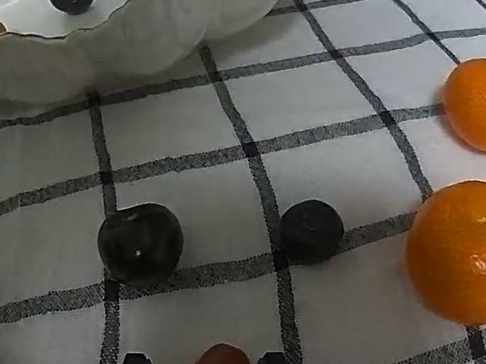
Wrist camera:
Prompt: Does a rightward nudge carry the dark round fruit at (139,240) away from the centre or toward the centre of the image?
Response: toward the centre

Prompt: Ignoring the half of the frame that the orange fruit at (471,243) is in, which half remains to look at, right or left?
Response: left

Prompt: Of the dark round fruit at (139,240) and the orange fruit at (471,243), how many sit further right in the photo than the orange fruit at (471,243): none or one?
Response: none

